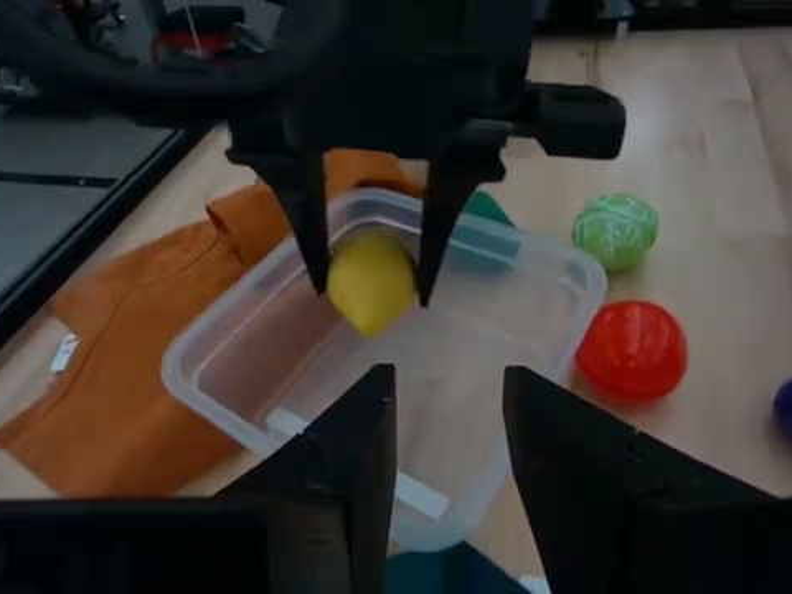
- The orange cloth at column 119, row 363 closer than 400 mm to the fingertips?
(a) Yes (b) No
- (a)
